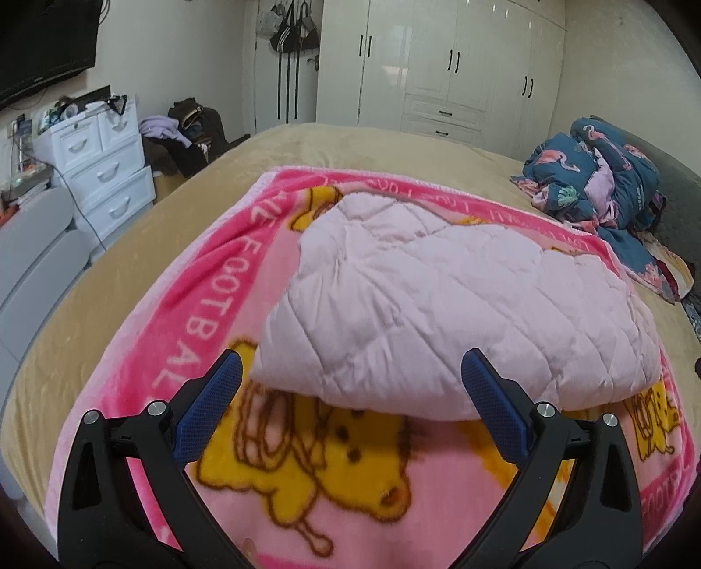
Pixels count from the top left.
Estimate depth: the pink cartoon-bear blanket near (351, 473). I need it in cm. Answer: 19.5 cm
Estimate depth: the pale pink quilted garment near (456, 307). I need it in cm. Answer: 21.7 cm
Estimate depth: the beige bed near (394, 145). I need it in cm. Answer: 114.5 cm
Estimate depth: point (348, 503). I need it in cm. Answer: 17.1 cm
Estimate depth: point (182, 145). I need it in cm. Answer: 120.7 cm
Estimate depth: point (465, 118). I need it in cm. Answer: 211.1 cm
